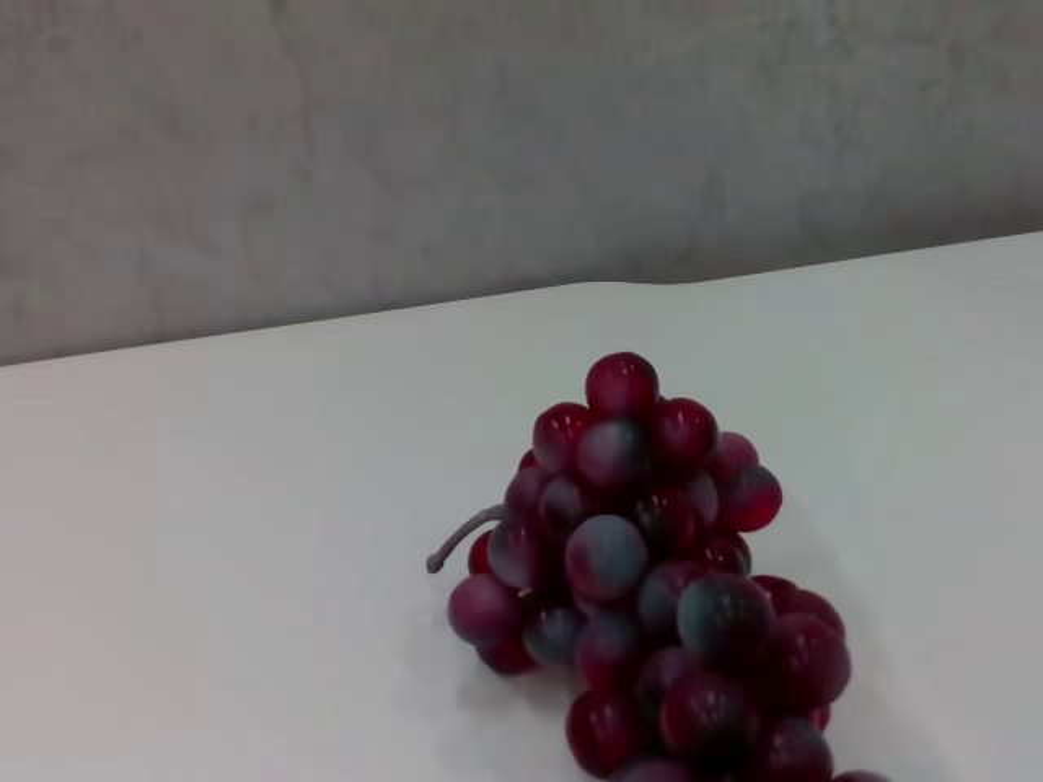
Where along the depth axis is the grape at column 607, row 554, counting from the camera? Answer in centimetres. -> 21.4 cm.
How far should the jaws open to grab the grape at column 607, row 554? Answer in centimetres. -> 1.7 cm.
